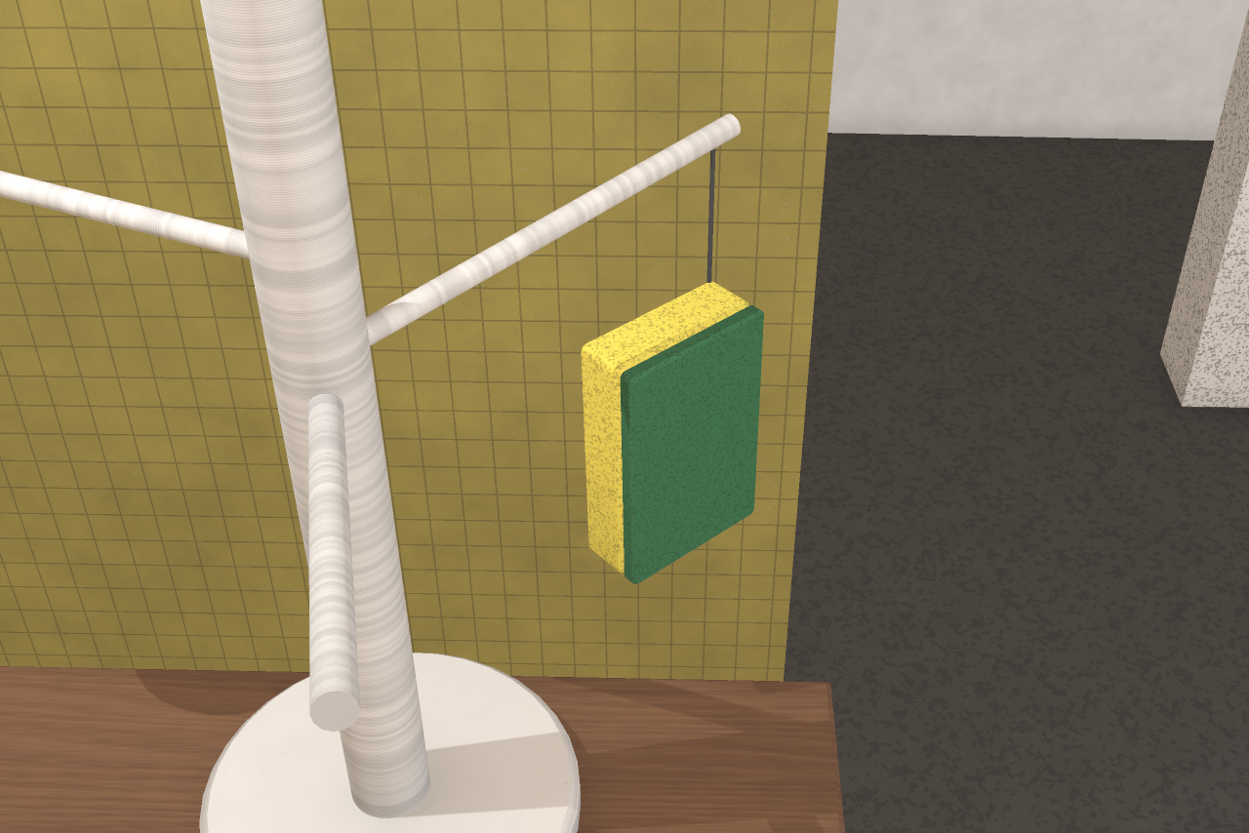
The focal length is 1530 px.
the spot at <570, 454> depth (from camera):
837 mm
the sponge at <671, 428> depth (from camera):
484 mm
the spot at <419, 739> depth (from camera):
493 mm
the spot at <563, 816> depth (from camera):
503 mm
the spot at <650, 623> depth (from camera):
917 mm
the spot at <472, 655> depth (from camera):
940 mm
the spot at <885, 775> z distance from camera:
1574 mm
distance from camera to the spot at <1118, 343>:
2168 mm
